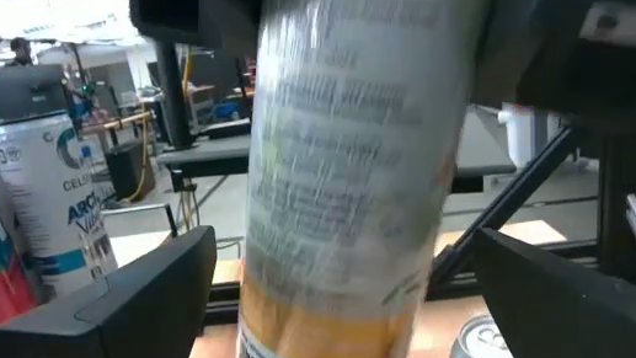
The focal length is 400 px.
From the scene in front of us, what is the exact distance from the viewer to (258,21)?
3.77 inches

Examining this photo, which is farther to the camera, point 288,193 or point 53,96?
point 53,96

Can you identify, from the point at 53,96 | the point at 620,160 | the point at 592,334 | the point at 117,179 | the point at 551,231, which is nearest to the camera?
the point at 592,334

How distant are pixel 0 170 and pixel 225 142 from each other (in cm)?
69.8

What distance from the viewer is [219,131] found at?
3.486ft

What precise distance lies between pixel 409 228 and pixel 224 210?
327.9 cm

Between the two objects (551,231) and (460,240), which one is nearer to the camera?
(460,240)

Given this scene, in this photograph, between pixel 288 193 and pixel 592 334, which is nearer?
pixel 592 334

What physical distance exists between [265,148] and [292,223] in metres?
0.019

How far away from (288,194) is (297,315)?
0.032m

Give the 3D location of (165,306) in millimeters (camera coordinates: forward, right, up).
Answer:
(77, -30, -25)

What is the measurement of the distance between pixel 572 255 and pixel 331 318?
55.0cm

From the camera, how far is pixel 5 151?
0.925 feet

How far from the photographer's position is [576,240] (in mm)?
546

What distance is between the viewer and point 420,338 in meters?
0.440

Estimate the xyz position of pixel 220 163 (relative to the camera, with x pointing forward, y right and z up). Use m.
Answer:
(0.898, -0.220, 0.036)

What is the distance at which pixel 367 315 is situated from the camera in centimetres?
10.0

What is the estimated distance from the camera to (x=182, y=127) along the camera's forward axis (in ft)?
3.211

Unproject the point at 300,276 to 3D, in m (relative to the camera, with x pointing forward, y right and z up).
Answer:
(0.098, -0.004, -0.024)

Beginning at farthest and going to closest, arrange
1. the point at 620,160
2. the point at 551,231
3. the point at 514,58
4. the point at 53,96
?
the point at 53,96
the point at 551,231
the point at 620,160
the point at 514,58

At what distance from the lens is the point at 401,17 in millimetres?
79

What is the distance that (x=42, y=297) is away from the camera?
0.313m

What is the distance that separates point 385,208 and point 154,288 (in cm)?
5.2
